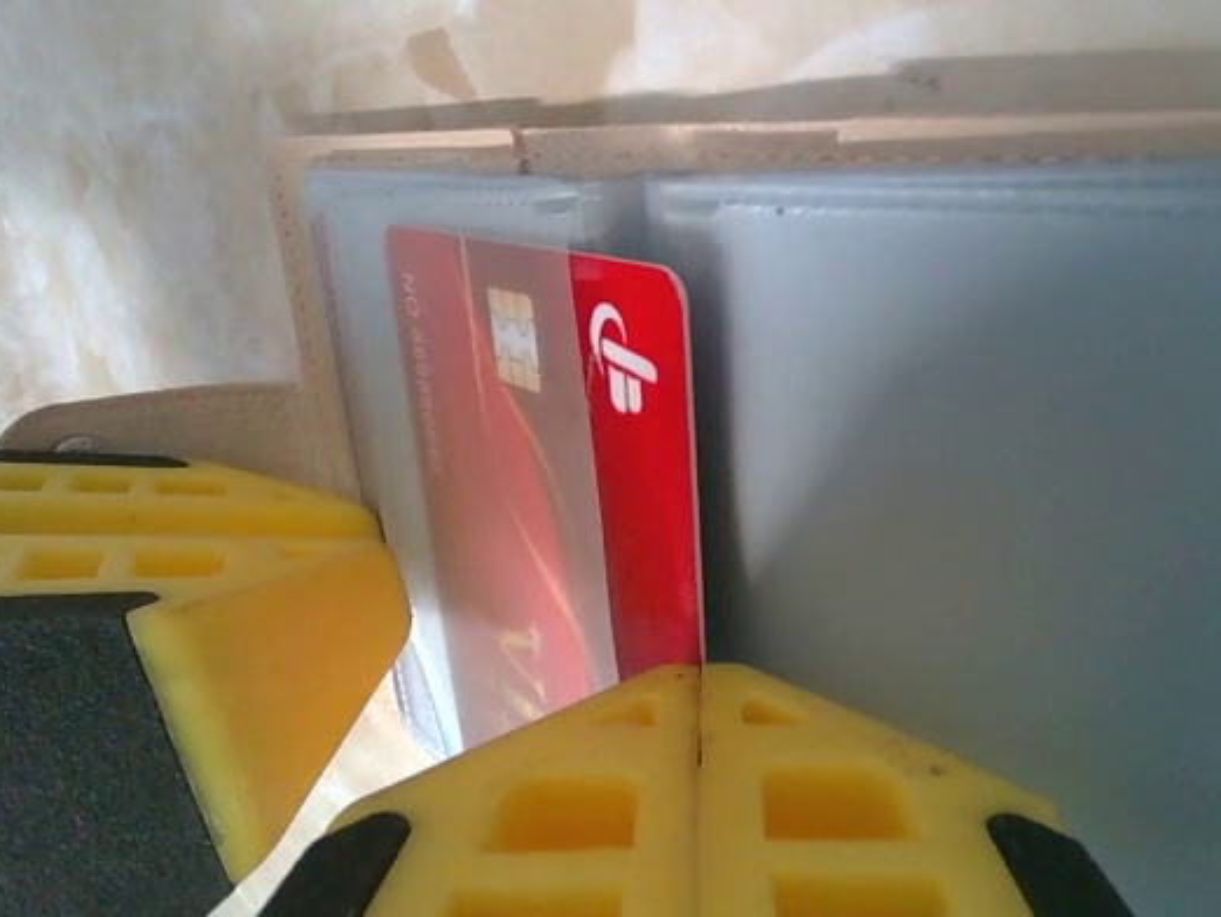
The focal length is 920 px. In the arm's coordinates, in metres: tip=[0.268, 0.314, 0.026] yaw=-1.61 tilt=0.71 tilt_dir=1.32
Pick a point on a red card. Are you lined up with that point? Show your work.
Red card: pixel (639, 473)
Where the gripper would land, going straight down: (752, 673)
Offset right in the image: about -0.011 m
Offset up in the image: about 0.023 m
Image right, in the arm's axes = (cos(yaw), sin(yaw)) = (cos(-1.61), sin(-1.61)) = (-0.039, -0.999)
Image up, in the arm's axes = (-sin(yaw), cos(yaw)) = (0.999, -0.039)
Move = offset right * image right + offset up * image up = -0.011 * (-0.039, -0.999) + 0.023 * (0.999, -0.039) = (0.023, 0.010) m
Goal = tip + move = (0.268, 0.314) + (0.023, 0.010) = (0.291, 0.324) m
Distance to move = sqrt(0.023^2 + 0.010^2) = 0.025 m
Lined up (within 0.02 m)? 0.025 >= 0.02, so no
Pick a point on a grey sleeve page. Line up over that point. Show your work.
Grey sleeve page: pixel (1004, 497)
Where the gripper would land, going straight down: (752, 673)
Offset right in the image: about 0.024 m
Offset up in the image: about 0.028 m
Image right, in the arm's axes = (cos(yaw), sin(yaw)) = (cos(-1.61), sin(-1.61)) = (-0.039, -0.999)
Image up, in the arm's axes = (-sin(yaw), cos(yaw)) = (0.999, -0.039)
Move = offset right * image right + offset up * image up = 0.024 * (-0.039, -0.999) + 0.028 * (0.999, -0.039) = (0.027, -0.025) m
Goal = tip + move = (0.268, 0.314) + (0.027, -0.025) = (0.295, 0.289) m
Distance to move = sqrt(0.027^2 + (-0.025)^2) = 0.037 m
Lined up before moving (within 0.02 m)? 0.037 >= 0.02, so no
